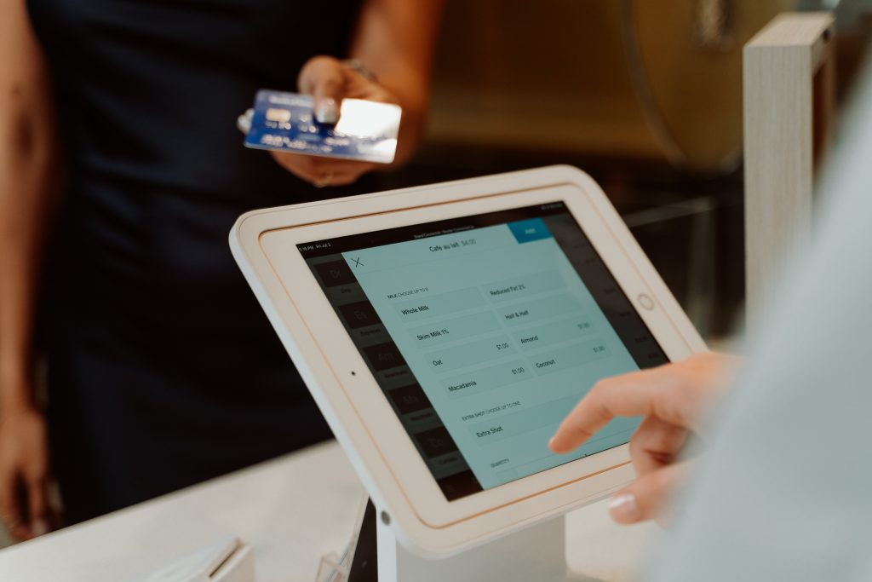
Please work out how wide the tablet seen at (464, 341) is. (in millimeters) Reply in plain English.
The true width of the tablet seen at (464, 341) is 214 mm.

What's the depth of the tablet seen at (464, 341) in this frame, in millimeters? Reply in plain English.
The estimated depth of the tablet seen at (464, 341) from the camera is 618 mm.

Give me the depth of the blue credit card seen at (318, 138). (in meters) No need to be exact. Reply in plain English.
Measured from the camera, the blue credit card seen at (318, 138) is 0.79 m away.

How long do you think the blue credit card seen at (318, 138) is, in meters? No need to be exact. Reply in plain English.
Judging from the image, the blue credit card seen at (318, 138) is about 0.09 m long.

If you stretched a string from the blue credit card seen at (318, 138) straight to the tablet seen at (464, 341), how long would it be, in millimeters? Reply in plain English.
Going straight from the blue credit card seen at (318, 138) to the tablet seen at (464, 341) covers 224 mm.

